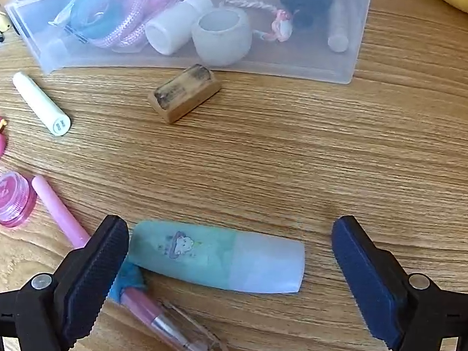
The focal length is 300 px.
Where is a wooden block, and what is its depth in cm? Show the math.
Location: (184, 93)
Endpoints: (156, 111), (213, 72)
Span in the image = √((213 - 156)² + (111 - 72)²) = 69 px
Actual span ≈ 4.1 cm
Depth = focal length × actual span / span in the image = 300 × 4.1 / 69 = 17.8 cm
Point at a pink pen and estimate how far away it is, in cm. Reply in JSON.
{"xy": [138, 301], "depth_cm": 10.3}
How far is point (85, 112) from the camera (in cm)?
18.9
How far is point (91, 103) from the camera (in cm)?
19.4
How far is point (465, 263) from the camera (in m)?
0.096
